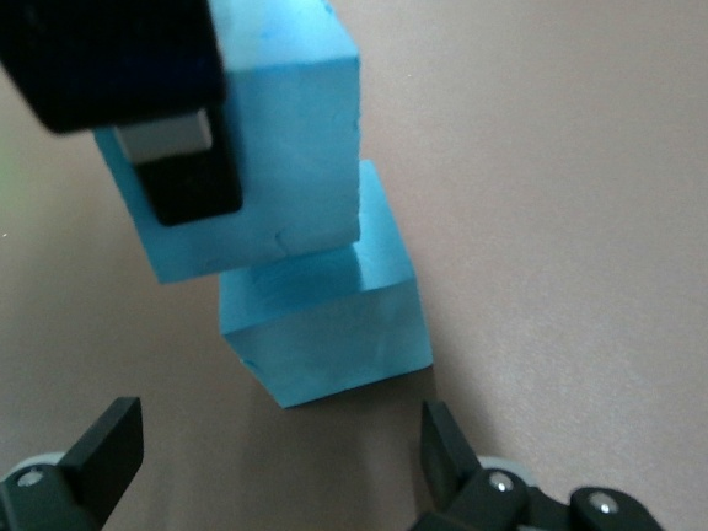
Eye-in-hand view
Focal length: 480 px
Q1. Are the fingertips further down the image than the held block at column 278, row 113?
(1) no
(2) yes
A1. 2

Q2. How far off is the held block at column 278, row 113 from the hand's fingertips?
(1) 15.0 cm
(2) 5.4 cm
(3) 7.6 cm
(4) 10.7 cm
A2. 4

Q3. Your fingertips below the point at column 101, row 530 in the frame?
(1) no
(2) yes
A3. 1

